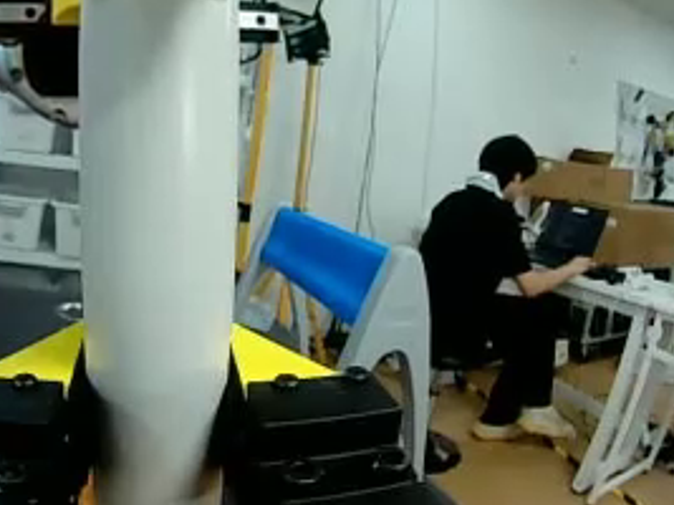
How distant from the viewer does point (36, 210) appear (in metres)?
1.888

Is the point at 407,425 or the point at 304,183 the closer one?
the point at 407,425

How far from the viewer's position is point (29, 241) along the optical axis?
1923 mm

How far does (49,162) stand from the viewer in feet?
6.152

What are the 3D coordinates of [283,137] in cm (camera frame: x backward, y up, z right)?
(-275.7, 60.3, -27.5)

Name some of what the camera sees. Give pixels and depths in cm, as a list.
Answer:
- pipette (160,251): 6.9 cm

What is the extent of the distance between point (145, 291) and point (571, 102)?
13.821ft

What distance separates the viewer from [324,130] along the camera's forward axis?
2.871 metres

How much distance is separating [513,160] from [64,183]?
1964 millimetres

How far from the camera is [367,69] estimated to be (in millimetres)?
2920

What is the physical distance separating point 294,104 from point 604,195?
238.1 centimetres

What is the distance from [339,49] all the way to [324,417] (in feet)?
9.764

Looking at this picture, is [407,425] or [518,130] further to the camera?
[518,130]

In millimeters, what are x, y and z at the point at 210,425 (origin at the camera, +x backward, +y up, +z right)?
(-84, -29, -19)

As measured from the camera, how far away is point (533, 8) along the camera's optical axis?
341.5cm

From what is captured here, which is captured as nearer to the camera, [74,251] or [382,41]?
[74,251]

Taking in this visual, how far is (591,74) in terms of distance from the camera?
377.1 cm

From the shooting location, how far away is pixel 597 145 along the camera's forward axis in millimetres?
3901
